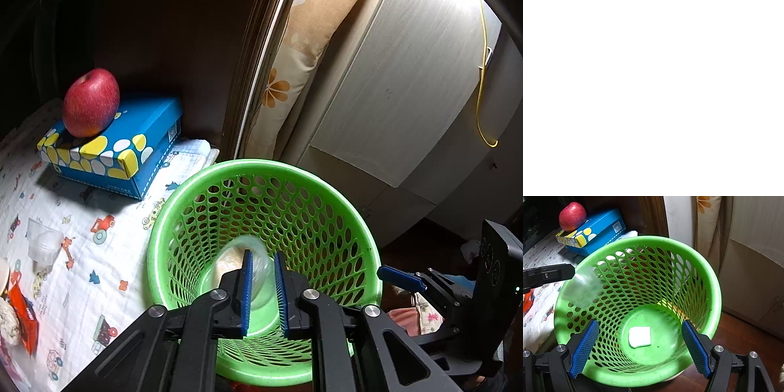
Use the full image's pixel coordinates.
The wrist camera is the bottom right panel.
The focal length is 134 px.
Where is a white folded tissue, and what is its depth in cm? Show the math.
Pixel: (639, 337)
Edge pixels: (628, 337), (650, 336)
Span in pixels = sqrt((650 - 628)^2 + (337 - 336)^2) = 22 px
Physical span: about 6.5 cm
Depth = focal length * physical span / span in pixels = 134 * 6.5 / 22 = 39.6 cm
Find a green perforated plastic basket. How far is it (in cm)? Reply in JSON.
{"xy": [710, 268], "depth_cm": 18.0}
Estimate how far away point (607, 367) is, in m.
0.159
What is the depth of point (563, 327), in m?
0.184
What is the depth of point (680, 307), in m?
0.332
